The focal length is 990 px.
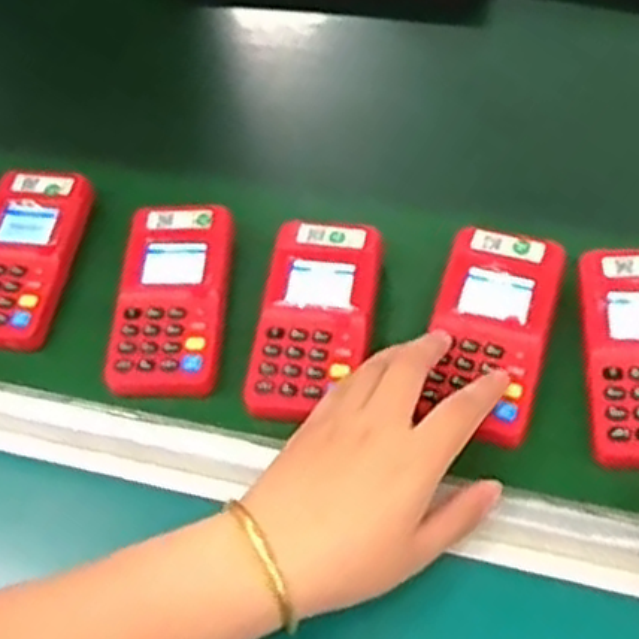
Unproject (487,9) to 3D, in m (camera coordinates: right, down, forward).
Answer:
(0.124, -0.229, 0.717)

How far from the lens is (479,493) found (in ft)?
1.59

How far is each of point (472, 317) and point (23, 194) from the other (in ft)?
0.96

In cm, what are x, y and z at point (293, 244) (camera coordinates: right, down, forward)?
(-1.5, -4.4, 57.4)

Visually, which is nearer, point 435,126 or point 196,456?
point 196,456

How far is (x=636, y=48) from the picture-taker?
27.45 inches

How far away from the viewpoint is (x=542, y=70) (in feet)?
2.36

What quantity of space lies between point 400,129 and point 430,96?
0.111ft

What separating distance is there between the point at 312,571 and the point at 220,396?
5.30 inches

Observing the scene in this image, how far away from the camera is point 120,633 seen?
425 mm

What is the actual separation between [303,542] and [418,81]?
1.373 ft

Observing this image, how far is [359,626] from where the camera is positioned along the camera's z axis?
472 mm

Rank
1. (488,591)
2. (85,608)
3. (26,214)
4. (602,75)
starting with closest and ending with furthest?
(85,608)
(488,591)
(26,214)
(602,75)

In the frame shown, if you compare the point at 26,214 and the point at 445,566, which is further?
the point at 26,214

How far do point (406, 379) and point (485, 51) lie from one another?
0.34 metres

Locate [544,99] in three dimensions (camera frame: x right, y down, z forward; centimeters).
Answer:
(16.6, -16.3, 72.4)

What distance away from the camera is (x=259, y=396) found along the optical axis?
531mm

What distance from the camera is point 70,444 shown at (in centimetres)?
54.8

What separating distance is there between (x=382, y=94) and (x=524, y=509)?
1.215ft

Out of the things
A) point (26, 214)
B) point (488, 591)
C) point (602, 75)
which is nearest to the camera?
point (488, 591)

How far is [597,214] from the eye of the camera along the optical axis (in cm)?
72.1

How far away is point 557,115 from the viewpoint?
72.3 cm

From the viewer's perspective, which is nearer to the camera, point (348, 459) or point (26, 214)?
point (348, 459)
